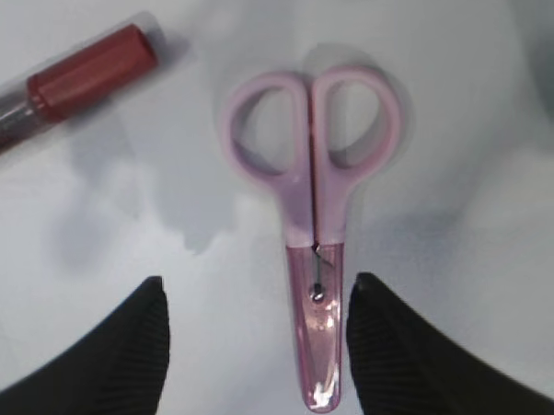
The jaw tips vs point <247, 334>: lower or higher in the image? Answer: Higher.
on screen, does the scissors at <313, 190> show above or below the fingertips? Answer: Above.
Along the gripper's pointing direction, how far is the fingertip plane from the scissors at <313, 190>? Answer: 30 millimeters.
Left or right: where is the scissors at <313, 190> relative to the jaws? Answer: Right.
